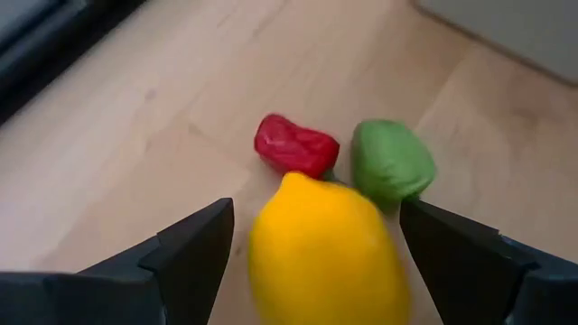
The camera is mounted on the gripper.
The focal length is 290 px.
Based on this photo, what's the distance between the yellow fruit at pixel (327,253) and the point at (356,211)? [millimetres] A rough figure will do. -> 14
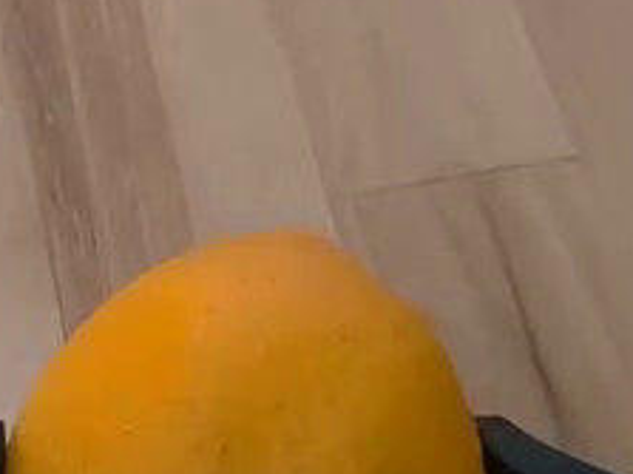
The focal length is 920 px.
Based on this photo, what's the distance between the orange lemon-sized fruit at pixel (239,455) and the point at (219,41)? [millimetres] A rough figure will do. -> 99
